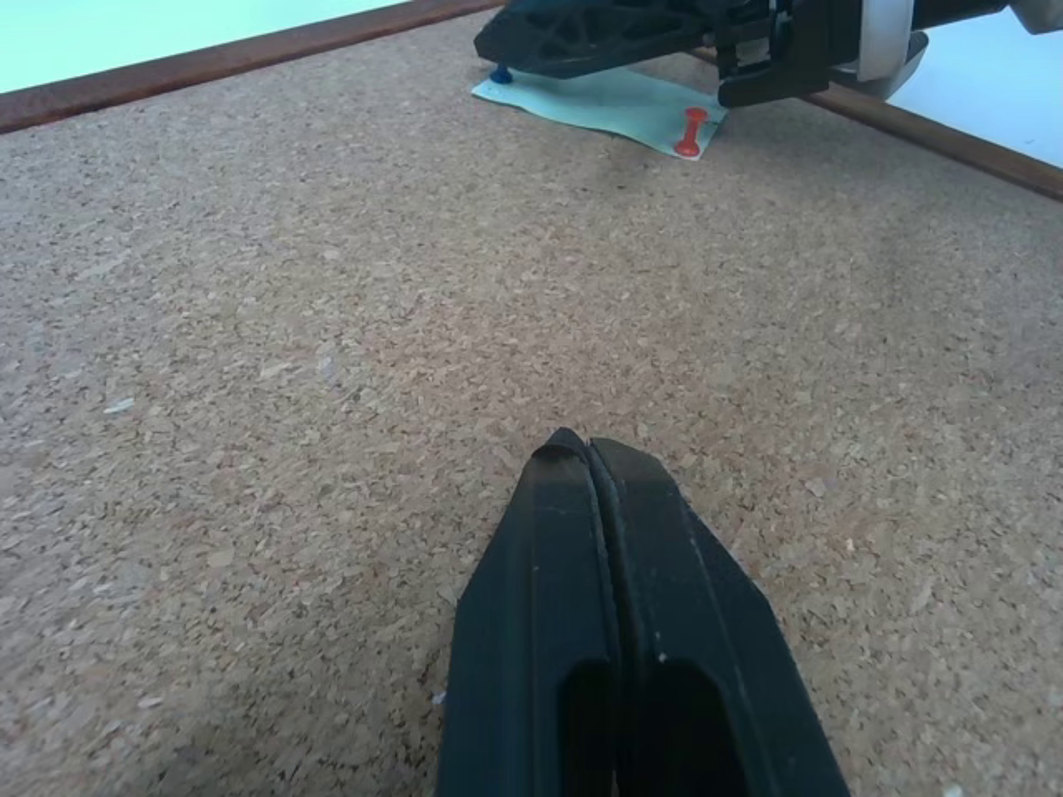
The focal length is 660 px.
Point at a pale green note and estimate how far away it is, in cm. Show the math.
Position in the image: (607, 103)
Opposite edges: (507, 69), (715, 132)
Apparent size = √((715 - 507)² + (132 - 69)²) = 217 px
True size ≈ 7.3 cm
Distance from the camera = focal length · true size / apparent size = 660 · 7.3 / 217 = 22.2 cm
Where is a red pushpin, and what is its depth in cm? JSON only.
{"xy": [690, 130], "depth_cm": 19.5}
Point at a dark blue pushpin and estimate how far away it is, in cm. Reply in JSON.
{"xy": [502, 75], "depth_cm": 21.2}
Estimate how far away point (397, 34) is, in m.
0.236
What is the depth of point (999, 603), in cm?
10.2
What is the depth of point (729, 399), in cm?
12.6
